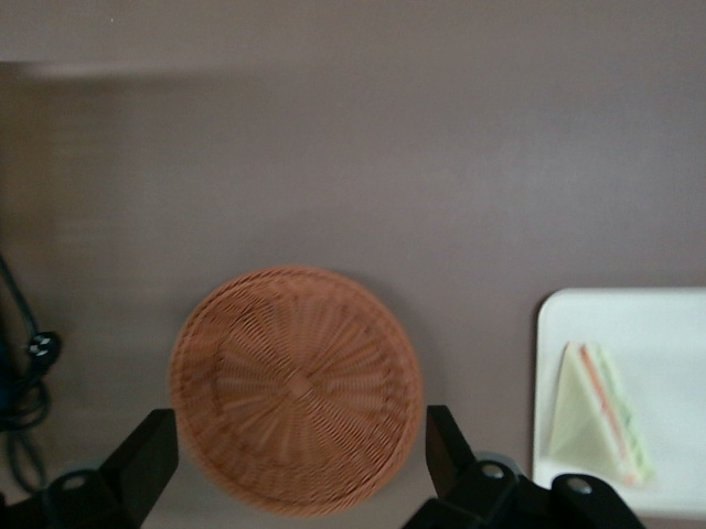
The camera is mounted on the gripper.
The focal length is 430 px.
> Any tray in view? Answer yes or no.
yes
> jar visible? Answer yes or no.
no
